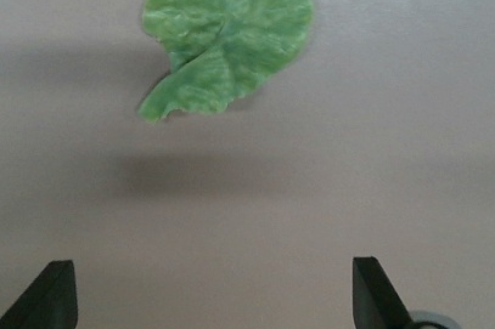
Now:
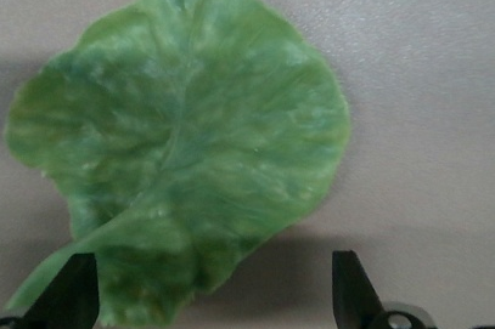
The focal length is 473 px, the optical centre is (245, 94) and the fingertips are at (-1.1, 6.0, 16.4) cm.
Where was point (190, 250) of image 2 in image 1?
[232, 78]
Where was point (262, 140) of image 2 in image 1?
[269, 22]
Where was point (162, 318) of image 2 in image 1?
[217, 110]
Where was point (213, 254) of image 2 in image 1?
[244, 80]
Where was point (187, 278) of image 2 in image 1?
[230, 91]
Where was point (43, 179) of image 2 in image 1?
[157, 42]
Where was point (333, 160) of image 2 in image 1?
[305, 32]
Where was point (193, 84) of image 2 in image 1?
out of view
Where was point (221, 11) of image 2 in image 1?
out of view
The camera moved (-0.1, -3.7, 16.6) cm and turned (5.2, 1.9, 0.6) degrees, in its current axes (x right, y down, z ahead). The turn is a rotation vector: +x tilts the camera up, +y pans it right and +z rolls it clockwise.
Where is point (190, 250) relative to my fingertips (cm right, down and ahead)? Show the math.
In image 1: (232, 78)
Lens distortion: small
Corrected for the turn = (232, 78) rotated by (-5.2, -1.9, -0.6) degrees = (216, 121)
Disparity in y = 121 − 250 = -129 px
Pixels from centre = 121 − 94 = 27 px
Depth = (focal length × move down − pixels from centre × move ahead) / disparity = (473 × (-3.7) − 27 × 16.6) / (-129) = (-1750.1 − 448.2) / (-129) = -2198.3 / (-129) = 17.0 cm
Right of the camera = (x − centre x) × depth / focal length = (190 − 245) × 17.0 / 473 = -2.0 cm
Down from the camera = (y − centre y) × depth / focal length = (250 − 94) × 17.0 / 473 = 5.6 cm
Offset = (right, down, depth) − fingertips = (-2.0, 5.6, 17.0) − (-1.1, 6.0, 16.4) = (-0.9, -0.4, 0.6) cm
If I closed now, would that point be between the fingertips? maybe
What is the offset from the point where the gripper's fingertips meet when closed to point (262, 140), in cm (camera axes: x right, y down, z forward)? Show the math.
In image 1: (269, 22)
Lens distortion: small
Corrected for the turn = (269, 22) rotated by (-5.2, -1.9, -0.6) degrees = (253, 65)
Disparity in y = 65 − 140 = -75 px
Pixels from centre = 65 − 94 = -29 px
Depth = (focal length × move down − pixels from centre × move ahead) / disparity = (473 × (-3.7) − (-29) × 16.6) / (-75) = (-1750.1 − (-481.4)) / (-75) = -1268.7 / (-75) = 16.9 cm
Right of the camera = (x − centre x) × depth / focal length = (262 − 245) × 16.9 / 473 = 0.6 cm
Down from the camera = (y − centre y) × depth / focal length = (140 − 94) × 16.9 / 473 = 1.6 cm
Offset = (right, down, depth) − fingertips = (0.6, 1.6, 16.9) − (-1.1, 6.0, 16.4) = (1.7, -4.4, 0.5) cm
If I closed now, would that point be between the fingertips? no
